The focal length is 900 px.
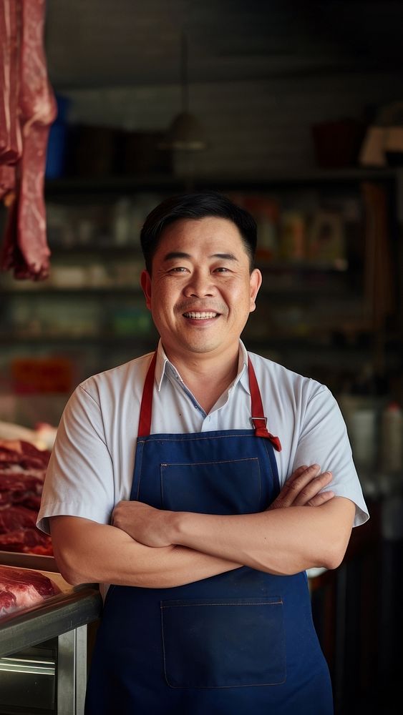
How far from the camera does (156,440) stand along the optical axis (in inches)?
73.0

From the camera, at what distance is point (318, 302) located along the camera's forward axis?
20.8ft

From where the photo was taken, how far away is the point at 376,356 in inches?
236

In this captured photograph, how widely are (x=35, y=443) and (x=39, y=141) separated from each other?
48.5 inches

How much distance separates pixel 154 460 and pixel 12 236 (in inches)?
61.3

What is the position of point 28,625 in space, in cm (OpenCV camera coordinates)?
(-32, 50, 170)

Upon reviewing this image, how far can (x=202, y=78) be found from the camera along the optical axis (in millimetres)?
6594

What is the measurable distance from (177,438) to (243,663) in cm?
46

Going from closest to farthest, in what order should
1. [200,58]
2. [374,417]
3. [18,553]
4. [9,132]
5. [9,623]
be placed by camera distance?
[9,623] → [18,553] → [9,132] → [374,417] → [200,58]

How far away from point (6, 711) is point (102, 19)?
15.5 feet

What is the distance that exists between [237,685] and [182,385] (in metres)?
0.61

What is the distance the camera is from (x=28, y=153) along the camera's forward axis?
125 inches

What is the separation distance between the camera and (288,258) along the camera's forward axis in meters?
6.14

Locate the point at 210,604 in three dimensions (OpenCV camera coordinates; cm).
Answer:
(2, 49, 177)

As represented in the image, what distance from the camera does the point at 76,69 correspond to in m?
6.58

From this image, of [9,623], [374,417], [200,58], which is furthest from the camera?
[200,58]

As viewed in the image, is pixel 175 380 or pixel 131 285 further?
pixel 131 285

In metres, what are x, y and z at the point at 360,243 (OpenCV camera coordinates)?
(1.08, -0.77, 6.13)

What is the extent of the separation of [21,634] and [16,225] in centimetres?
177

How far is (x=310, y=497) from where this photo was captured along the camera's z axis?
5.83 feet

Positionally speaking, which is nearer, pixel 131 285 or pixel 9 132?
pixel 9 132

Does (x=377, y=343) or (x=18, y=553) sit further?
(x=377, y=343)

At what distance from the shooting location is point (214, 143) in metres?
6.63
